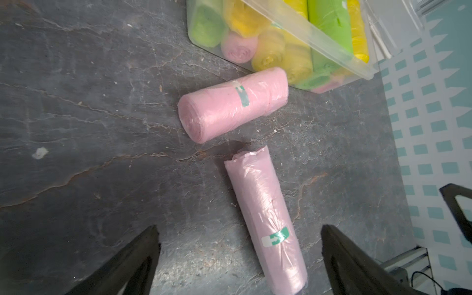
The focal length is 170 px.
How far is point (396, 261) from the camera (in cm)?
37.0
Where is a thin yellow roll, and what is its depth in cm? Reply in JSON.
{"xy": [358, 32], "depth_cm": 24.2}
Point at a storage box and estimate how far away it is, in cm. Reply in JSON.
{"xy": [261, 34], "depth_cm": 17.5}
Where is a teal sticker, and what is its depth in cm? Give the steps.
Location: (271, 240)
Edges: (262, 244), (288, 232)
Apparent size = √((288 - 262)² + (244 - 232)²) = 29 px
Real size ≈ 2.8 cm
Depth = focal length × real size / apparent size = 170 × 2.8 / 29 = 16.4 cm
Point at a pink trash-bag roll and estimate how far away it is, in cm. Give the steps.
Location: (251, 171)
Edges: (248, 229), (289, 216)
Apparent size = √((289 - 248)² + (229 - 216)²) = 43 px
Real size ≈ 4.4 cm
Depth = focal length × real size / apparent size = 170 × 4.4 / 43 = 17.4 cm
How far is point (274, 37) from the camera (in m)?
0.180
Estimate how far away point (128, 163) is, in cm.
14.2
